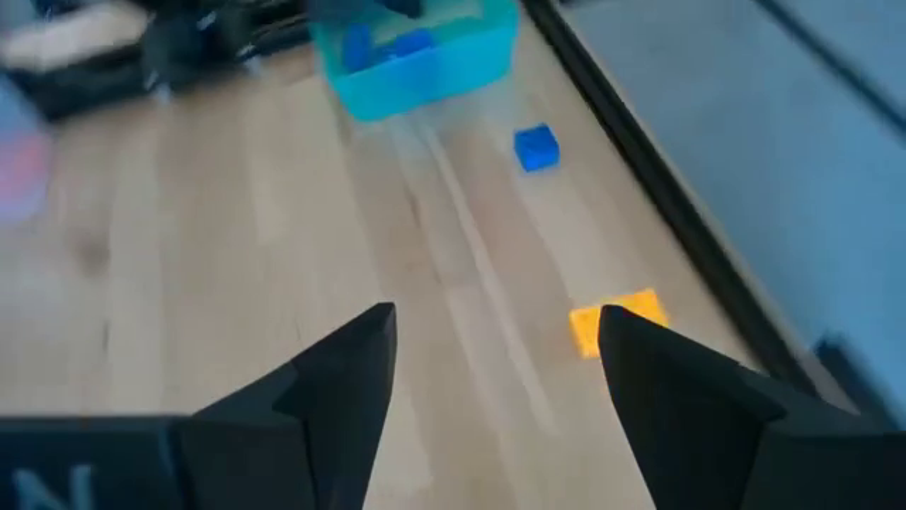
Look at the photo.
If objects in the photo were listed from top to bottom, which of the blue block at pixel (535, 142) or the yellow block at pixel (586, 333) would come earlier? the blue block
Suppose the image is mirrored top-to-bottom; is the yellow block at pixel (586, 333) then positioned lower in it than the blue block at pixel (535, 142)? no
